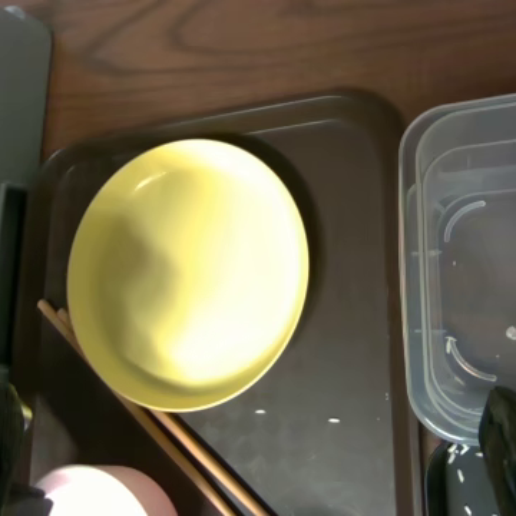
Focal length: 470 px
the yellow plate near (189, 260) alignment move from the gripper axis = left: 41mm, down: 71mm
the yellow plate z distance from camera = 335mm
